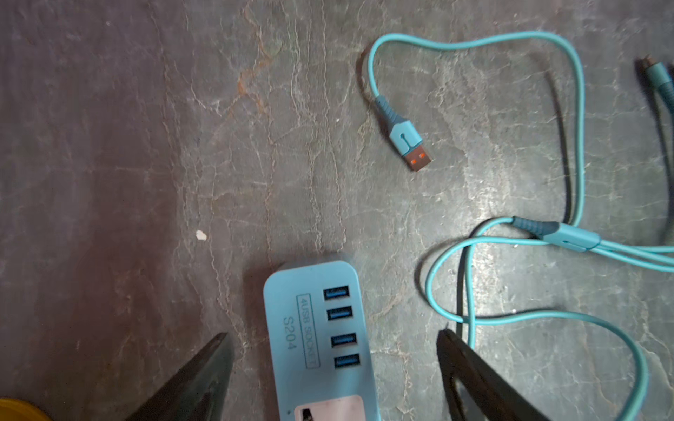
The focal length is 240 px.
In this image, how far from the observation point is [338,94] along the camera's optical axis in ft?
0.515

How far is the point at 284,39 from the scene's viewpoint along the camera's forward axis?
0.523ft

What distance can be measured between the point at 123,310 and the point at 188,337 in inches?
1.76

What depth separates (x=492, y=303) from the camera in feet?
0.486

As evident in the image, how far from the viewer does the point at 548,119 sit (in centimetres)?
15.5

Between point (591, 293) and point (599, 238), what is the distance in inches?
1.66

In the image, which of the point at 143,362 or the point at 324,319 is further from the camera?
the point at 143,362

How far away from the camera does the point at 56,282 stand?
15.0cm

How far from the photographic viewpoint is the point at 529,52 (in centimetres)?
15.8

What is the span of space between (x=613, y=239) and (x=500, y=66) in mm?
126

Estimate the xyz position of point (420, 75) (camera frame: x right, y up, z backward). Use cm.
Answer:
(5.7, 8.3, -15.8)

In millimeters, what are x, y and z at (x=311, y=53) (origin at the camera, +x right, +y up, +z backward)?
(-16, 97, -159)

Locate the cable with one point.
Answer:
[402,137]

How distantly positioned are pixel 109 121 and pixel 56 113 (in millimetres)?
36

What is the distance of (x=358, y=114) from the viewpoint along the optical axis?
15.6 centimetres

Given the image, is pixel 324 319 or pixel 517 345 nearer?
pixel 324 319

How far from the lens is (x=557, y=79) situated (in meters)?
0.157

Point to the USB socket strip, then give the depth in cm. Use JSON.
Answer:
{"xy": [288, 363], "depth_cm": 11.7}
